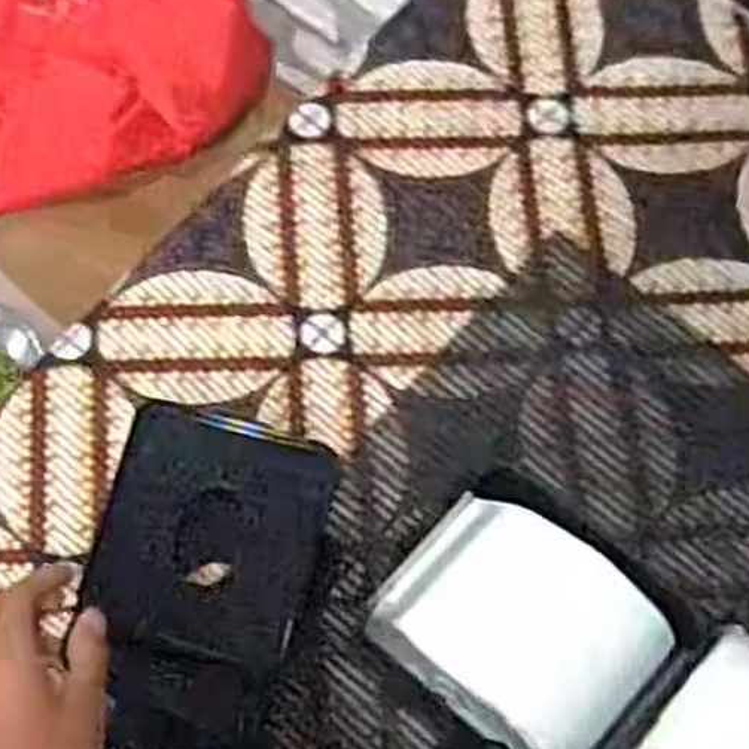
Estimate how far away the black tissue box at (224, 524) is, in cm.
61.3
